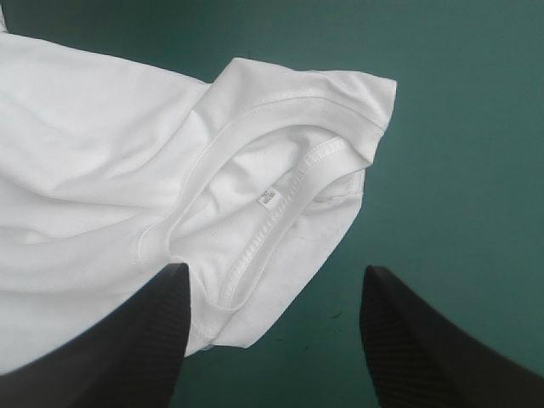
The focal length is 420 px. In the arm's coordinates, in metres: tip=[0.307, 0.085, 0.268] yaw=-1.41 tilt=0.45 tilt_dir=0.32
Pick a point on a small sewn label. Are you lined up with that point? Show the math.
Small sewn label: at (266, 198)
Spot straight below the gripper: (290, 248)
Error right in the picture ≈ -0.018 m
Error up in the picture ≈ 0.035 m
Picture right, in the arm's axes = (cos(yaw), sin(yaw)) = (cos(-1.41), sin(-1.41)) = (0.160, -0.987)
Picture up, in the arm's axes = (-sin(yaw), cos(yaw)) = (0.987, 0.160)
Move = error right · picture right + error up · picture up = -0.018 · (0.160, -0.987) + 0.035 · (0.987, 0.160) = (0.032, 0.023) m
Goal = tip + move = (0.307, 0.085) + (0.032, 0.023) = (0.339, 0.108) m
Length of the move = √(0.032² + 0.023²) = 0.039 m
Lined up (within 0.02 m)? 0.039 ≥ 0.02, so no
